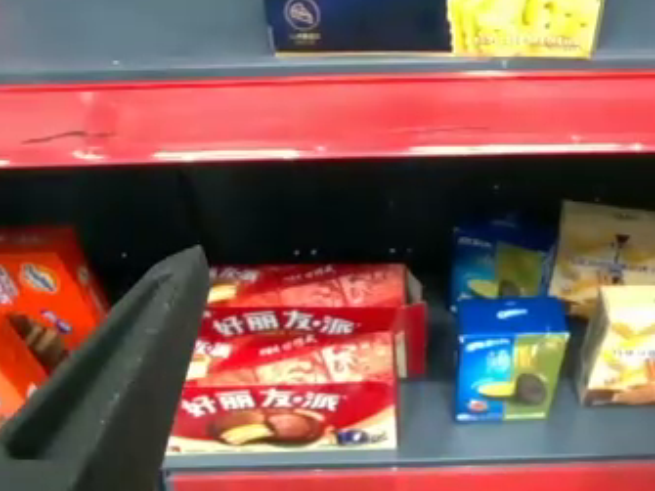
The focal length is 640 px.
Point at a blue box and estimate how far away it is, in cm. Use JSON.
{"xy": [515, 329], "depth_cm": 57.0}
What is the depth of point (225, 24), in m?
0.35
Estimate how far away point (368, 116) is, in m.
0.33
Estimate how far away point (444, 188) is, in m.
0.72
